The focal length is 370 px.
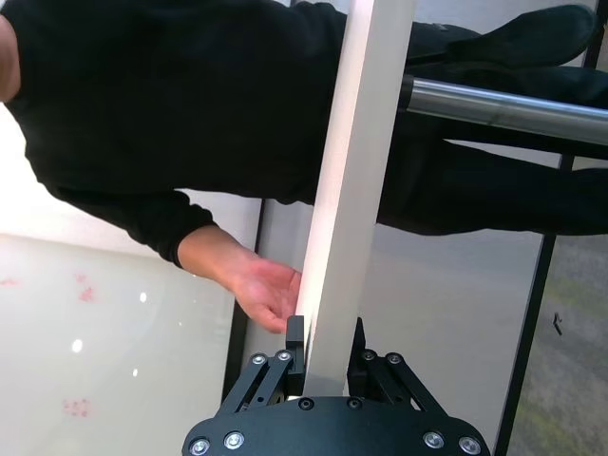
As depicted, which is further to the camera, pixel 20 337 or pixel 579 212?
pixel 20 337

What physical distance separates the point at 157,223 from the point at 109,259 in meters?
0.716

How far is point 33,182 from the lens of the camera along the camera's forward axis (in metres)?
1.223

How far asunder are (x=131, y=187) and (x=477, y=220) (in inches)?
24.72

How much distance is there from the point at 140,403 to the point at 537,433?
4.440 ft

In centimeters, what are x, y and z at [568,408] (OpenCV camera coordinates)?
(80.3, 52.9, 110.2)

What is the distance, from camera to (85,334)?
1.285 metres

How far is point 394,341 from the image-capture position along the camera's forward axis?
1307 mm

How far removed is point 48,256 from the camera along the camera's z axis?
1.254 meters

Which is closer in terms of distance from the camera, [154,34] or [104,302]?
[154,34]

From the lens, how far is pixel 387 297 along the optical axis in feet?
4.225

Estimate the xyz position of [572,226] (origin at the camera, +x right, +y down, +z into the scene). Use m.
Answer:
(0.515, -0.010, 0.696)

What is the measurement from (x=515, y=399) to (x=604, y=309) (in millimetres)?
496

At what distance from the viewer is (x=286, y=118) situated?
1.942 ft

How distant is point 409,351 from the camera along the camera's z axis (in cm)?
131.3

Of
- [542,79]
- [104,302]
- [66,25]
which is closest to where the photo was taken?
[66,25]

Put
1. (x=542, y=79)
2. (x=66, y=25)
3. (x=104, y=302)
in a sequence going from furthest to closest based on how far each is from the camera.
(x=104, y=302) > (x=542, y=79) > (x=66, y=25)

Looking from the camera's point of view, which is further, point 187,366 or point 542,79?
point 187,366

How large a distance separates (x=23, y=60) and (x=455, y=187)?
0.679 m

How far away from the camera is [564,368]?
1.137m

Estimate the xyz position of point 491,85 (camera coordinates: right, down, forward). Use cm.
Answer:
(31.7, -24.3, 61.0)

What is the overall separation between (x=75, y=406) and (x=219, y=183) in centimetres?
116.9

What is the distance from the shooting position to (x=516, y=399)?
4.354 feet
